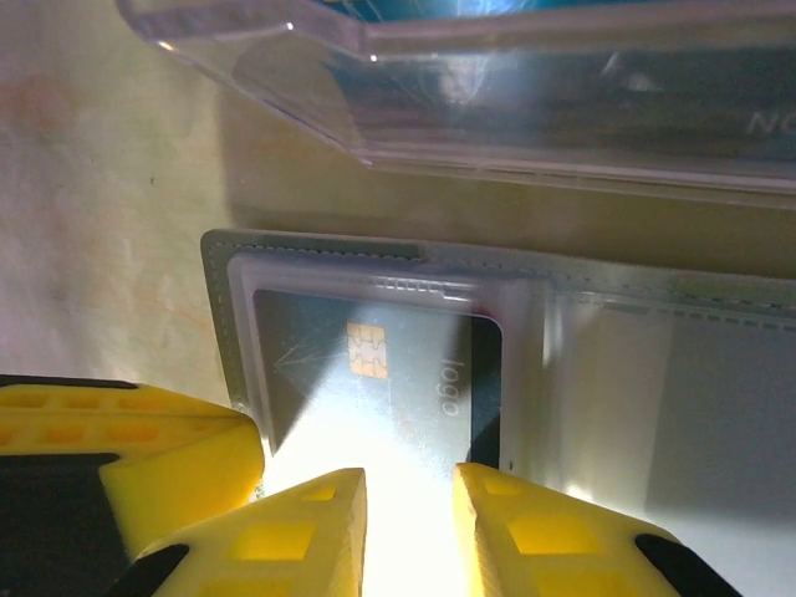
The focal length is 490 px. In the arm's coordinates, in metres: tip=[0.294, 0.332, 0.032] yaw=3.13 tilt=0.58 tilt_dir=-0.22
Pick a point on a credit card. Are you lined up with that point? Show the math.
Credit card: pixel (374, 366)
Where the gripper would land: (423, 475)
Error right in the image ≈ -0.010 m
Error up in the image ≈ 0.022 m
Image right, in the arm's axes = (cos(yaw), sin(yaw)) = (cos(3.13), sin(3.13)) = (-1.000, 0.012)
Image up, in the arm's axes = (-sin(yaw), cos(yaw)) = (-0.012, -1.000)
Move = error right × image right + error up × image up = -0.010 × (-1.000, 0.012) + 0.022 × (-0.012, -1.000) = (0.010, -0.022) m
Goal = tip + move = (0.294, 0.332) + (0.010, -0.022) = (0.304, 0.310) m
Distance to move = √(0.010² + (-0.022)²) = 0.024 m
Lined up (within 0.02 m)? 0.024 ≥ 0.02, so no
